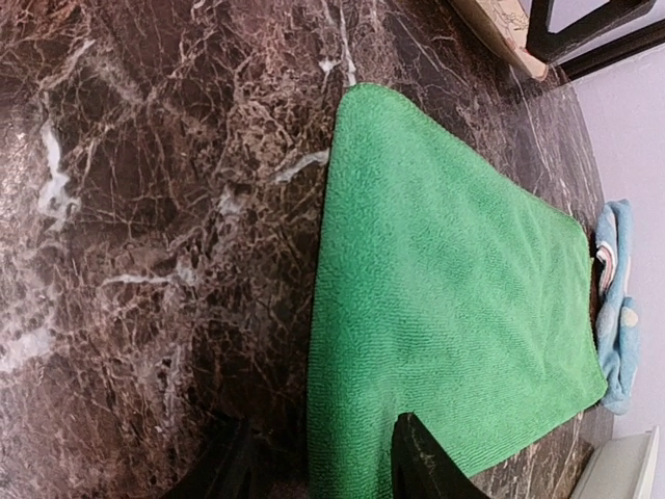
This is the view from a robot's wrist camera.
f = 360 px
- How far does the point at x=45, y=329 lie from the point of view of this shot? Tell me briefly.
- The point at x=45, y=329 sits 7.2 cm from the camera.
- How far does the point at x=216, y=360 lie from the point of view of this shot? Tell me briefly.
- The point at x=216, y=360 sits 9.7 cm from the camera.
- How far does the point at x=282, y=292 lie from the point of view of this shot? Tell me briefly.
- The point at x=282, y=292 sits 11.3 cm from the camera.
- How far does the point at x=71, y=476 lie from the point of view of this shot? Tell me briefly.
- The point at x=71, y=476 sits 6.6 cm from the camera.
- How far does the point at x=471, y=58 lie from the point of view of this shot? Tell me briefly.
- The point at x=471, y=58 sits 23.2 cm from the camera.
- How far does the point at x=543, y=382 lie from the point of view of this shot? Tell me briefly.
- The point at x=543, y=382 sits 17.9 cm from the camera.
